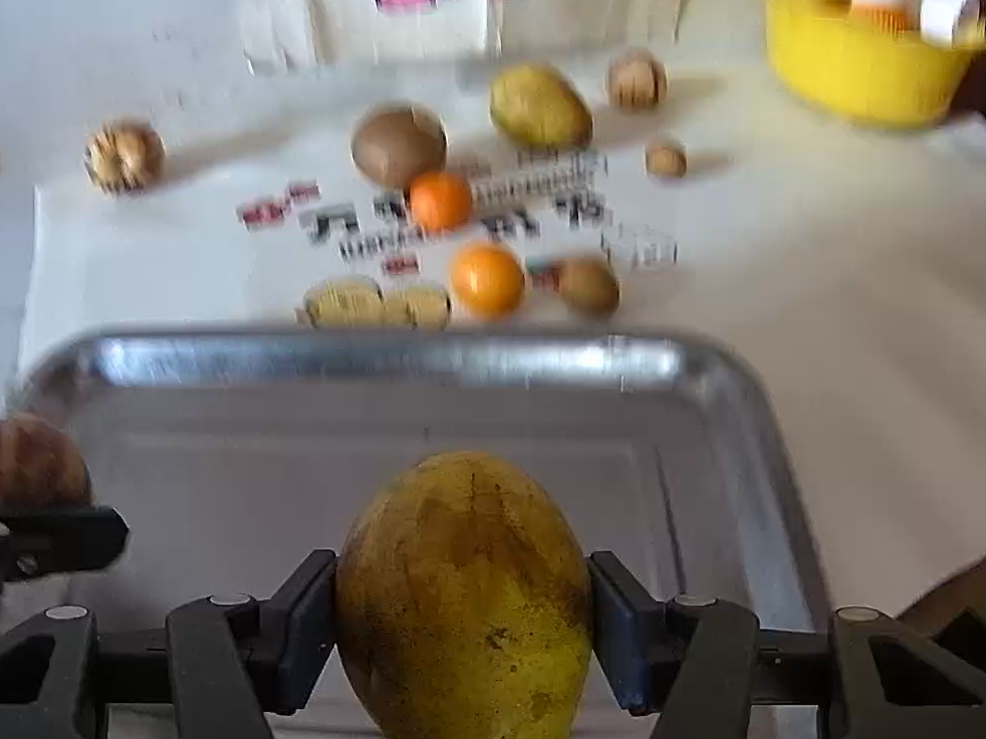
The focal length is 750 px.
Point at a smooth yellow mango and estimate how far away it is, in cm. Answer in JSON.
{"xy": [463, 576], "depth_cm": 11.3}
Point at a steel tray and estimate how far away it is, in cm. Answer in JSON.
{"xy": [240, 450], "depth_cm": 28.0}
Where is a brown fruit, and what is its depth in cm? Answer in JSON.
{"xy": [11, 464], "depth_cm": 17.2}
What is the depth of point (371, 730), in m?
0.203
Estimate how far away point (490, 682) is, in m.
0.108
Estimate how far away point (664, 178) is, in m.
0.450
